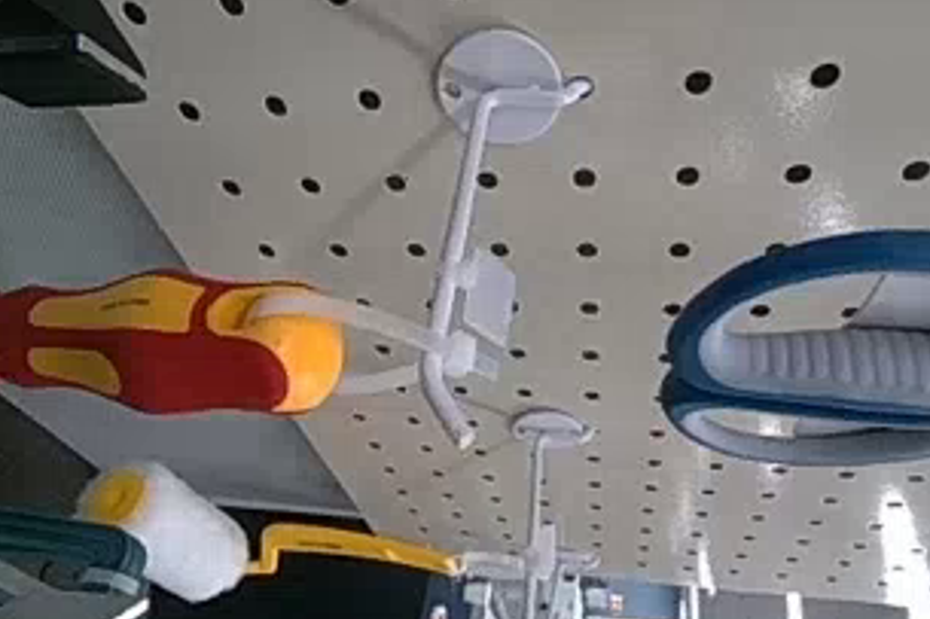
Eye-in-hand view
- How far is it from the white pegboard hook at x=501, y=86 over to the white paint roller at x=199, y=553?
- Approximately 242 millimeters.
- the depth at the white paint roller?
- Somewhere near 298 millimeters.
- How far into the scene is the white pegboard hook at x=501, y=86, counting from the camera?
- Approximately 170 millimeters.
